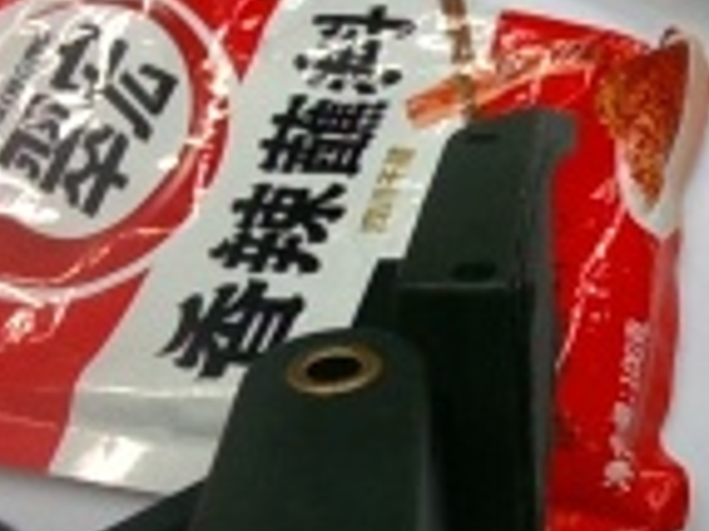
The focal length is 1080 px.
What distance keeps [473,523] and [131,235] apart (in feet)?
0.575

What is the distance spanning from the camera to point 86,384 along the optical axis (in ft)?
0.756

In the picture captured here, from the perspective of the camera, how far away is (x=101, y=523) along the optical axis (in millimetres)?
221

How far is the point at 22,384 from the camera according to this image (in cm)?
23.2

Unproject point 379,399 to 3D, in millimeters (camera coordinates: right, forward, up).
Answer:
(2, 77, -9)

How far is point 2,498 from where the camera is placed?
0.737 ft

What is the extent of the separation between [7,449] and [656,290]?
0.131m

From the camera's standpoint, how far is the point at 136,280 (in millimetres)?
246

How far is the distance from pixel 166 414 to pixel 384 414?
15.5cm

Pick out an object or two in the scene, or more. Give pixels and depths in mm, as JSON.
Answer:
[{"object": "red sauce packet", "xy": [76, 181], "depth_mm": 258}]

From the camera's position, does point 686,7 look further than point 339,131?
Yes

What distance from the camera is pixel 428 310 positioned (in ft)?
0.275

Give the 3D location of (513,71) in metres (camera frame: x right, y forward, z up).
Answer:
(0.040, 0.265, 0.048)

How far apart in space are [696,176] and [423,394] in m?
0.203

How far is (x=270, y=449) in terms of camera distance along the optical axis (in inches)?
2.89

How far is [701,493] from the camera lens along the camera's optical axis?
0.703 ft
